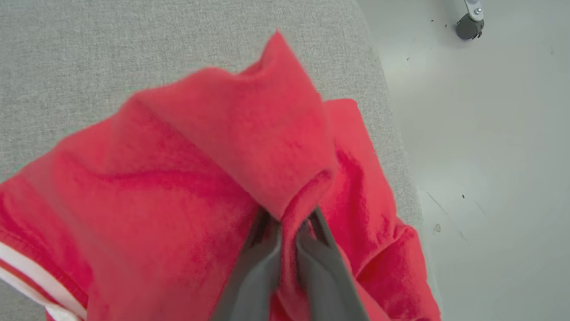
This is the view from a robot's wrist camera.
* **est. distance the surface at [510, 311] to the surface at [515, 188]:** 28.4 centimetres
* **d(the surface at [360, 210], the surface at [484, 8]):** 92.5 centimetres
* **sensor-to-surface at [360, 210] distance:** 18.8 centimetres
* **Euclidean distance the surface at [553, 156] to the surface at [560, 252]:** 24.0 centimetres
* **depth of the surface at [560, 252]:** 72.4 centimetres
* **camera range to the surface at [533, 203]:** 73.5 centimetres
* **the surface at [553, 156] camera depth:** 77.8 centimetres
